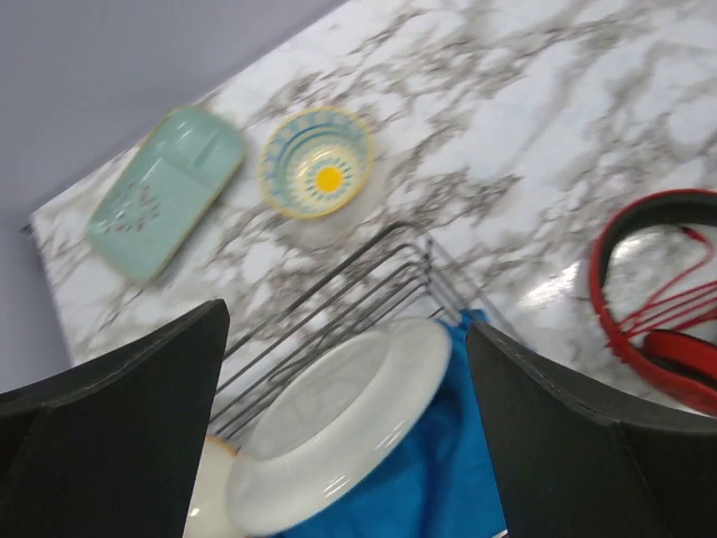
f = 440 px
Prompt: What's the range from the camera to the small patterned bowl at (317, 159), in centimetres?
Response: Roughly 49.4 centimetres.

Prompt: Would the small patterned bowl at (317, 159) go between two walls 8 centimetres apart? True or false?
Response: False.

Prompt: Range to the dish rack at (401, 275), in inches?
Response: Roughly 17.9 inches.

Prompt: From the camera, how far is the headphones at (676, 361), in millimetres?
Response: Roughly 333 millimetres.

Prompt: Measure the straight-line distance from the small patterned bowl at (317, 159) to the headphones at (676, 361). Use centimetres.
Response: Roughly 38.6 centimetres.

